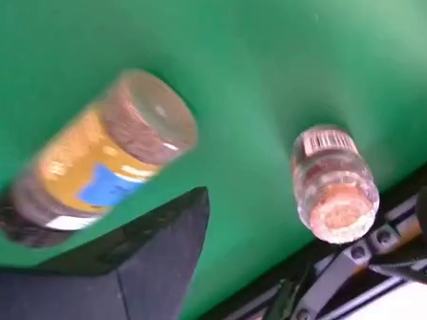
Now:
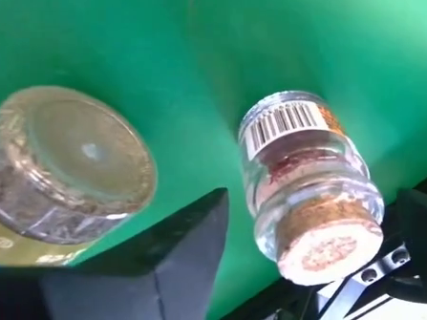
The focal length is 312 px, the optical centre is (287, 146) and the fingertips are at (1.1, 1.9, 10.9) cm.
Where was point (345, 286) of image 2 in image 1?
[335, 260]
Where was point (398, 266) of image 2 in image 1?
[383, 245]
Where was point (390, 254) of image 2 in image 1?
[375, 233]
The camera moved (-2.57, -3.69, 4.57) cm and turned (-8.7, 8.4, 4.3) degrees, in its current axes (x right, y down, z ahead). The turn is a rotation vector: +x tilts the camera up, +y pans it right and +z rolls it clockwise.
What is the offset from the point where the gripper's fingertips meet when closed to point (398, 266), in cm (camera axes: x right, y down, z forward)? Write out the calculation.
In image 1: (383, 245)
Lens distortion: small
Corrected for the turn = (383, 245) rotated by (8.7, -8.4, -4.3) degrees = (337, 187)
Disparity in y = 187 - 266 = -79 px
Pixels from centre = 187 - 146 = 41 px
Depth = (focal length * move down - pixels from centre * move ahead) / disparity = (312 * (-3.69) - 41 * 4.57) / (-79) = (-1151.28 - 187.37) / (-79) = -1338.65 / (-79) = 16.9 cm
Right of the camera = (x - centre x) * depth / focal length = (398 - 287) * 16.9 / 312 = 6.0 cm
Down from the camera = (y - centre y) * depth / focal length = (266 - 146) * 16.9 / 312 = 6.5 cm
From the fingertips = (right, down, depth) - fingertips = (6.0, 6.5, 16.9) - (1.1, 1.9, 10.9) = (4.9, 4.6, 6.0) cm
Would the fingertips close on that exact spot? no
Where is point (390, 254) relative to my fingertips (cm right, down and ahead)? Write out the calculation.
In image 1: (375, 233)
Lens distortion: small
Corrected for the turn = (375, 233) rotated by (8.7, -8.4, -4.3) degrees = (330, 177)
Disparity in y = 177 - 254 = -77 px
Pixels from centre = 177 - 146 = 31 px
Depth = (focal length * move down - pixels from centre * move ahead) / disparity = (312 * (-3.69) - 31 * 4.57) / (-77) = (-1151.28 - 141.67) / (-77) = -1292.95 / (-77) = 16.8 cm
Right of the camera = (x - centre x) * depth / focal length = (390 - 287) * 16.8 / 312 = 5.5 cm
Down from the camera = (y - centre y) * depth / focal length = (254 - 146) * 16.8 / 312 = 5.8 cm
From the fingertips = (right, down, depth) - fingertips = (5.5, 5.8, 16.8) - (1.1, 1.9, 10.9) = (4.4, 3.9, 5.9) cm
Would the fingertips close on that exact spot? no
